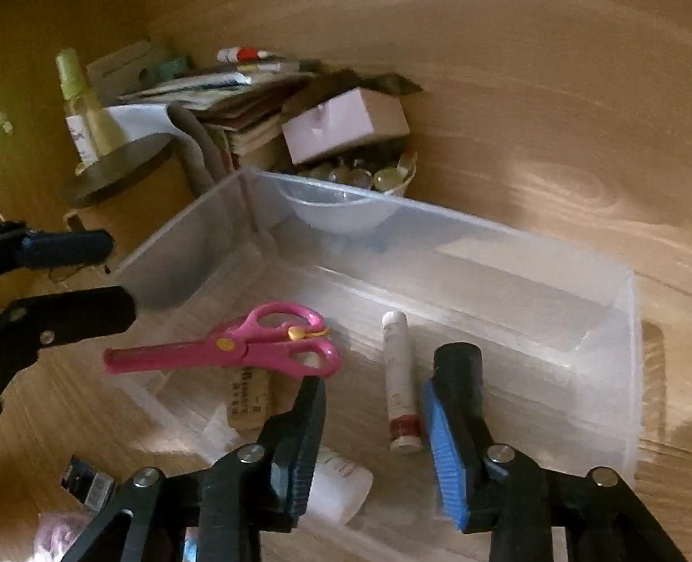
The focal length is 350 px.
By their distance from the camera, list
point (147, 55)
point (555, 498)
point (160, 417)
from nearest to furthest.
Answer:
point (555, 498)
point (160, 417)
point (147, 55)

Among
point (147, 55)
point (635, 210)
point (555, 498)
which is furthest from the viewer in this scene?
point (147, 55)

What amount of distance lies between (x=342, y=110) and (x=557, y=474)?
23.3 centimetres

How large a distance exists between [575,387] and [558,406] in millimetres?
17

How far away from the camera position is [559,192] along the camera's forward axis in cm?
23.9

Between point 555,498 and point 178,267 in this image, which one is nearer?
point 555,498

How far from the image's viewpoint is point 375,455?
165 millimetres

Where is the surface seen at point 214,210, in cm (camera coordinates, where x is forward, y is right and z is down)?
(22.4, -8.9, -4.8)

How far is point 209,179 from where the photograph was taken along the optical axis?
24.7 cm

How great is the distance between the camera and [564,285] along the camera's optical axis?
0.165 m

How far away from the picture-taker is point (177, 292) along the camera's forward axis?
0.216 meters

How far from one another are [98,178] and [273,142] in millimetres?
136

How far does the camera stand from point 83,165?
245 millimetres

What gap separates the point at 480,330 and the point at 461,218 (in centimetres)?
7.8

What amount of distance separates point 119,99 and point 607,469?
43.0cm

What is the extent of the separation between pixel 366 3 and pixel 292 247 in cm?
21.0

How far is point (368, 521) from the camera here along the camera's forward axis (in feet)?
0.461

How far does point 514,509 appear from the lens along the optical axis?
5.3 centimetres

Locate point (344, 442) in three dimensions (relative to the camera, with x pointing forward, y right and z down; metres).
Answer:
(0.172, -0.002, 0.085)

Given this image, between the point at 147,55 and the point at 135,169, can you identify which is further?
the point at 147,55

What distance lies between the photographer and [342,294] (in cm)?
24.7

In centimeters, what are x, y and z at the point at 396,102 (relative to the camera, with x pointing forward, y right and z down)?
(25.5, 3.8, -14.3)

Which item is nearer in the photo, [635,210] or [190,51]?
[635,210]
